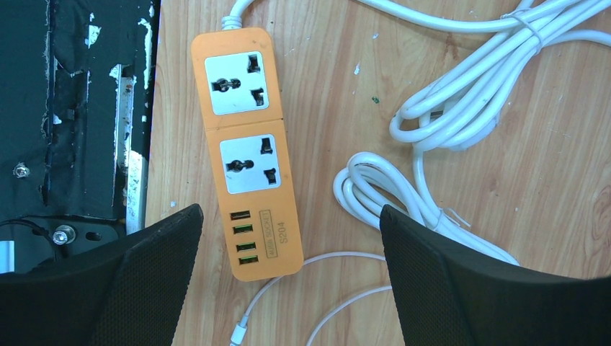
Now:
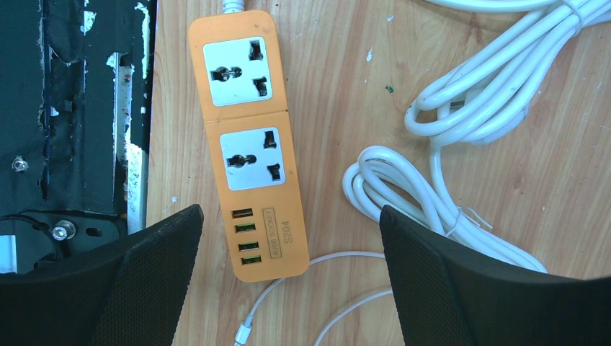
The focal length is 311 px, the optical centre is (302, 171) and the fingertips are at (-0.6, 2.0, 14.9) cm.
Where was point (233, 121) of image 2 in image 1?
[232, 129]
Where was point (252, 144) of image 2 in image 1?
[249, 150]
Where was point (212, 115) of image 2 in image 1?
[213, 123]
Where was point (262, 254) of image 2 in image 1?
[259, 254]
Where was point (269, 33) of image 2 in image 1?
[265, 48]
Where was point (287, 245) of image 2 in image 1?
[283, 245]
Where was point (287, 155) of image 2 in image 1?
[283, 160]
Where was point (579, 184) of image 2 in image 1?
[547, 186]
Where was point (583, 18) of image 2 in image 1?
[542, 39]
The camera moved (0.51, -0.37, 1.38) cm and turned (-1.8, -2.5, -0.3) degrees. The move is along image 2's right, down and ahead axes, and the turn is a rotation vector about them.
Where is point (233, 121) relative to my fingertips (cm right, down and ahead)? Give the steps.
Match in image 1: (232, 129)
Lens distortion: small
With the camera's turn undone = (232, 129) rotated by (1.8, 2.5, 0.3) degrees = (246, 119)
Parallax in x = 246 - 233 = 13 px
Pixels from centre = 246 - 302 = -56 px
Depth = (focal length × move right - pixels from centre × move ahead) / parallax = (311 × 0.51 - (-56) × 1.38) / 13 = (158.61 - (-77.28)) / 13 = 235.89 / 13 = 18.1 cm
Right of the camera = (x - centre x) × depth / focal length = (233 - 302) × 18.1 / 311 = -4.0 cm
Down from the camera = (y - centre y) × depth / focal length = (121 - 171) × 18.1 / 311 = -2.9 cm
Offset = (right, down, depth) - fingertips = (-4.0, -2.9, 18.1) - (-0.6, 2.0, 14.9) = (-3.4, -4.9, 3.2) cm
Would closing now pinch that exact spot? no
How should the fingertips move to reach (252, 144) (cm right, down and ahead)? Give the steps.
Match in image 1: (249, 150)
Lens distortion: small, but the parallax is too slight for a reliable depth
Depth by eye ≈ 17.9 cm
Right of the camera = (x - centre x) × depth / focal length = (252 - 302) × 17.9 / 311 = -2.9 cm
Down from the camera = (y - centre y) × depth / focal length = (144 - 171) × 17.9 / 311 = -1.6 cm
Offset = (right, down, depth) - fingertips = (-2.9, -1.6, 17.9) - (-0.6, 2.0, 14.9) = (-2.3, -3.6, 3.0) cm
Would closing now pinch that exact spot? no
